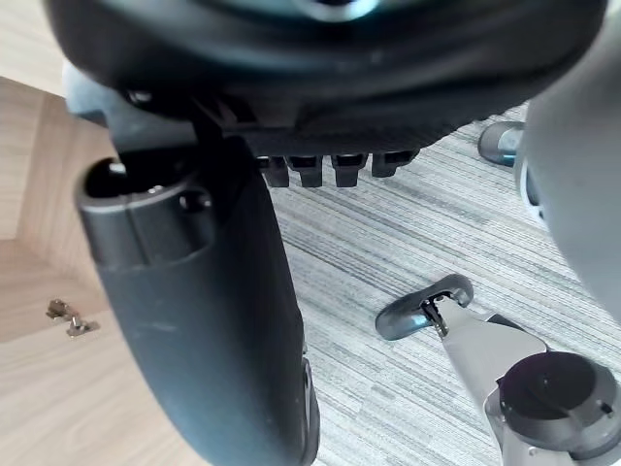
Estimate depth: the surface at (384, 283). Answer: 58.1 cm
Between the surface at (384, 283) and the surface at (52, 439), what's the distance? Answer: 57.8 cm
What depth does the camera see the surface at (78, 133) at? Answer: 61.7 cm
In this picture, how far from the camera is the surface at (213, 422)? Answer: 6.0 cm
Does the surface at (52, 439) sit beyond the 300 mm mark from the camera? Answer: yes
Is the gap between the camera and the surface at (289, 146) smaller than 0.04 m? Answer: no
